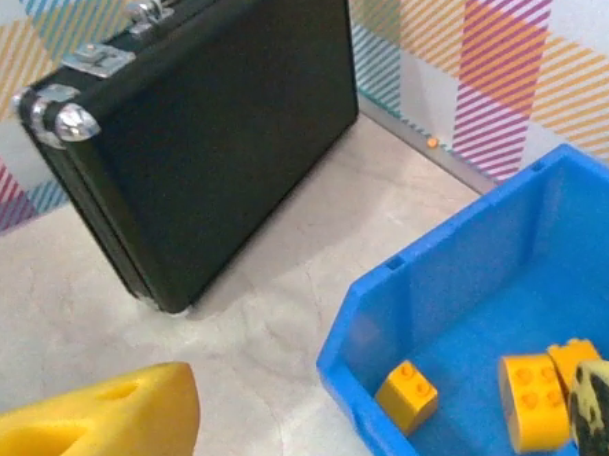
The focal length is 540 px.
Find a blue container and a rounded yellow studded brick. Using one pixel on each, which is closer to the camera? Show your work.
Blue container: at (564, 254), depth: about 44.6 cm
Rounded yellow studded brick: at (534, 401), depth: about 34.1 cm
Compare the depths: 34.1 < 44.6
Closer: rounded yellow studded brick
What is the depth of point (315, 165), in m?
0.575
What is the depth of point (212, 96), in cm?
38.2
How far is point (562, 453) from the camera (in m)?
0.253
